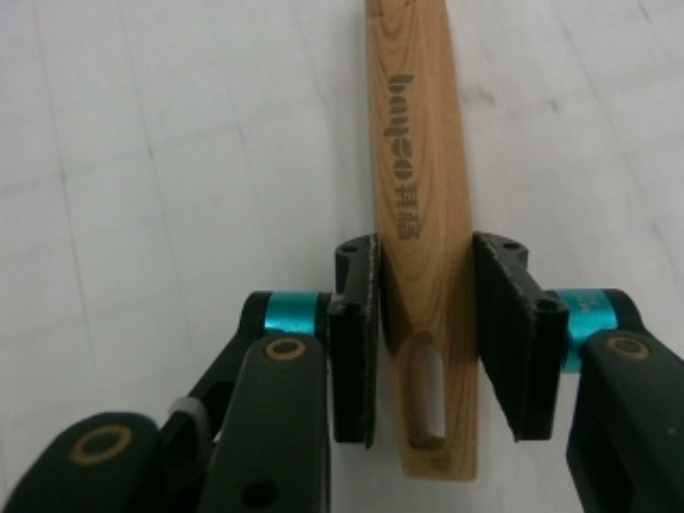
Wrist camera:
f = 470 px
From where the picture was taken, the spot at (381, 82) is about 0.100 meters away.
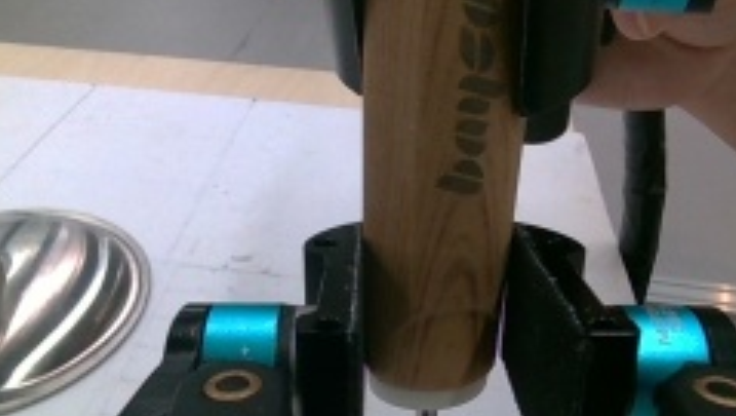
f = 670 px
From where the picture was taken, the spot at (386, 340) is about 0.101 meters away.
